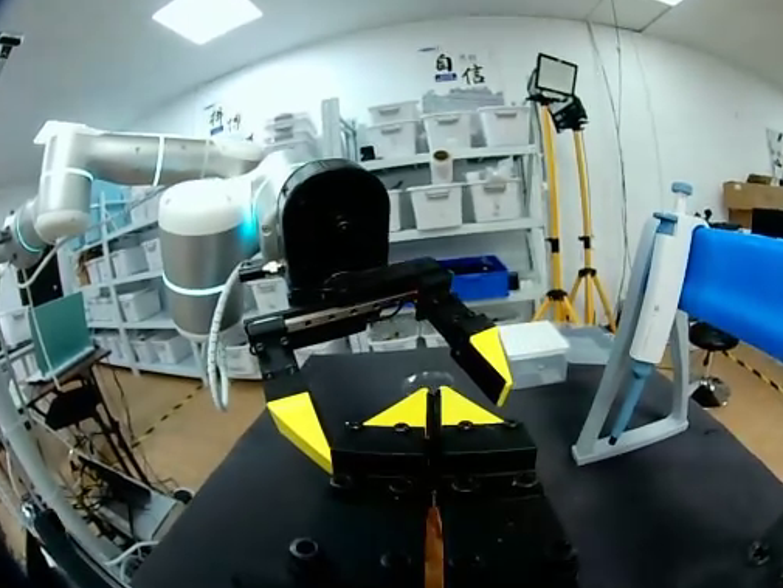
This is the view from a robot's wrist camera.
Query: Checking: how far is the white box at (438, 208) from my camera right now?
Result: Around 1.70m.
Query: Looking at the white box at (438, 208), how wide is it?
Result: Around 0.25m.
